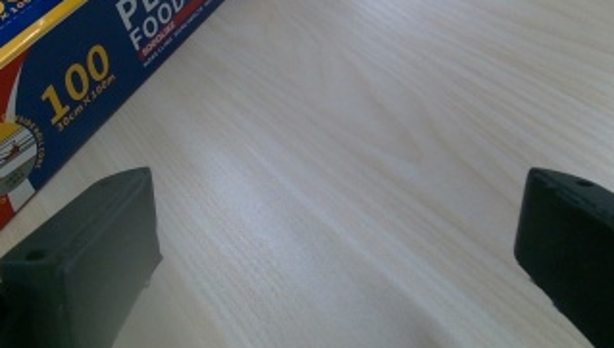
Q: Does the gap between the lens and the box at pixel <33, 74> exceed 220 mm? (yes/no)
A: No.
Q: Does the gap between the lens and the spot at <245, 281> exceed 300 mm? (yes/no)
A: No.
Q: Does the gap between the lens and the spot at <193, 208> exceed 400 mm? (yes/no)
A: No.
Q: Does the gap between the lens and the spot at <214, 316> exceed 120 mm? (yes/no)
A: Yes.
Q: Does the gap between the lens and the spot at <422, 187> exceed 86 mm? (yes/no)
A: Yes.
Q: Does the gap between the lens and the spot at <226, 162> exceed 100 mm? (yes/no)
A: Yes.
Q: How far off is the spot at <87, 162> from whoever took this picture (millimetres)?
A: 182 mm.
